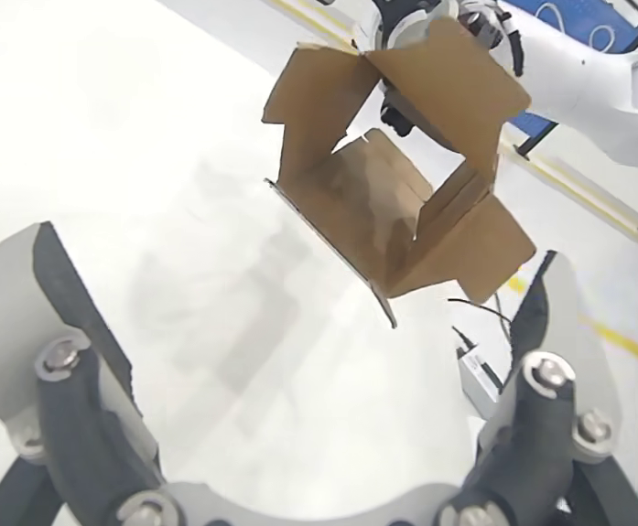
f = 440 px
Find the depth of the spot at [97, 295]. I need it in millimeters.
288 millimeters
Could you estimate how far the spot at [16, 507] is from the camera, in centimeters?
7.3 centimeters
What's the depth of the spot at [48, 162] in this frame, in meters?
0.326 meters
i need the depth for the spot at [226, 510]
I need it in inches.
2.5 inches
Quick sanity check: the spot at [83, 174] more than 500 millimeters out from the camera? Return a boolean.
false
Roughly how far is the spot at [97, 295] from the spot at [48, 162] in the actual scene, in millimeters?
122 millimeters
